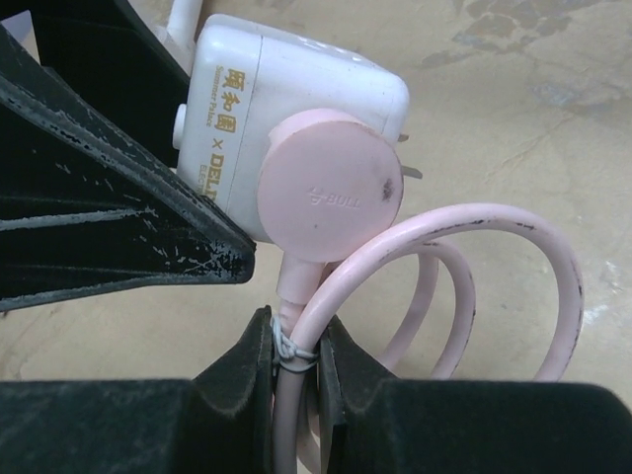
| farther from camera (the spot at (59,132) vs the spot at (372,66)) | The spot at (372,66) |
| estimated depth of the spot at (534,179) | 9.4 inches |
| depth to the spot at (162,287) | 11.7 inches |
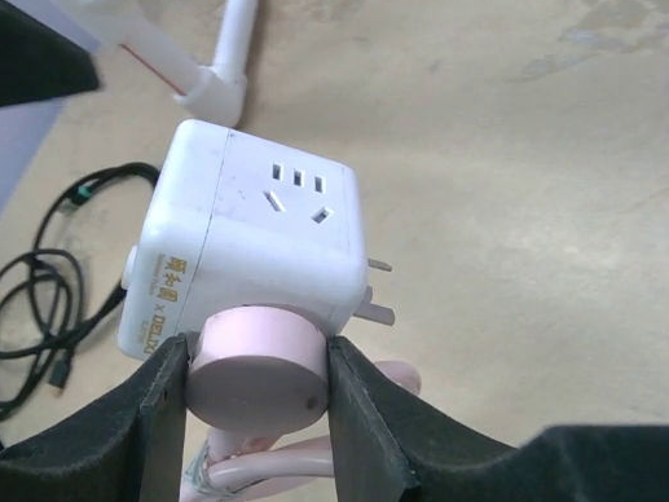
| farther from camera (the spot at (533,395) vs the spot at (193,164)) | The spot at (533,395) |
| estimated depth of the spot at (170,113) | 19.2 inches |
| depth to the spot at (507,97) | 12.1 inches |
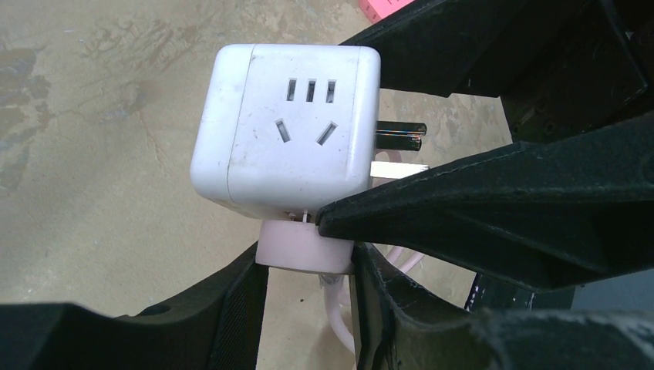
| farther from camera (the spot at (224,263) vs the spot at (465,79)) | The spot at (224,263) |
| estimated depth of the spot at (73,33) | 10.8 inches |
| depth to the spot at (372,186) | 4.0 inches |
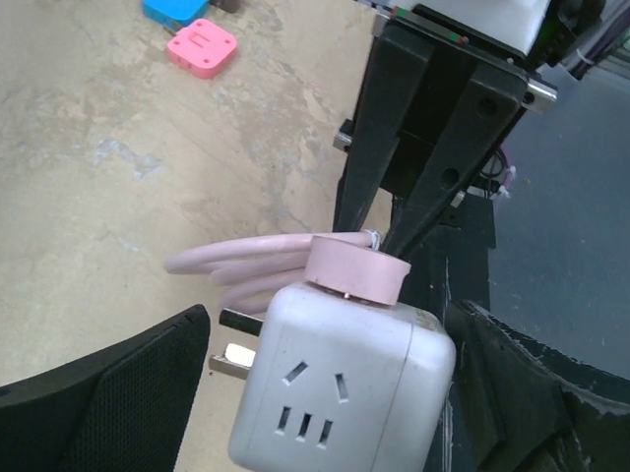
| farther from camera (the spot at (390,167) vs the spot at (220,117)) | The spot at (220,117) |
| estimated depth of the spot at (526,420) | 3.6 inches |
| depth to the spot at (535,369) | 3.4 inches |
